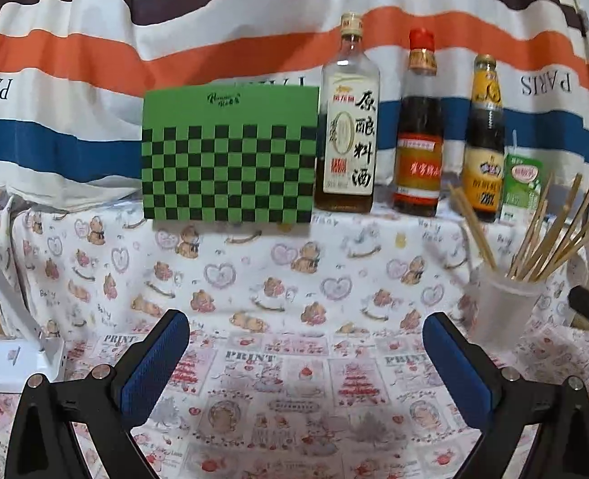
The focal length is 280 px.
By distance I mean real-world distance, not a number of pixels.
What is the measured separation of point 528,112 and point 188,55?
0.532m

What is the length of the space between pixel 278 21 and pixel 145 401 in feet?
1.302

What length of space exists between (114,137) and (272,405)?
1.147 ft

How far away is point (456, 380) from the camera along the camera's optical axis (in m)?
0.072

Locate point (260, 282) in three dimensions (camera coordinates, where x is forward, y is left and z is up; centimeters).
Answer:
(30.5, 3.7, -4.7)

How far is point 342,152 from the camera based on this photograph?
0.297 meters

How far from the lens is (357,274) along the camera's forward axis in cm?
30.9

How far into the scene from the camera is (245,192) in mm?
254

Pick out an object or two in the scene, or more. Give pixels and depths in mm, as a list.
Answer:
- desk (287, 274): 304 mm
- drink carton (522, 188): 313 mm
- checkered box (230, 154): 242 mm

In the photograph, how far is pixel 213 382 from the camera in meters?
0.234

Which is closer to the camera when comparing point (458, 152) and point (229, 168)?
point (229, 168)

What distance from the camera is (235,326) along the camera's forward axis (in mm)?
322

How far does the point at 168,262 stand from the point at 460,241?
1.154 feet

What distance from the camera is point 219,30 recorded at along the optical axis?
0.840ft

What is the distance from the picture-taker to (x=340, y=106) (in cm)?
28.1

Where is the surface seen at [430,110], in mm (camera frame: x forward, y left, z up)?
(290, -170, 162)

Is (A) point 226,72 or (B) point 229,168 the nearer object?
(B) point 229,168

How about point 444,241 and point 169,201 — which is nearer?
point 169,201
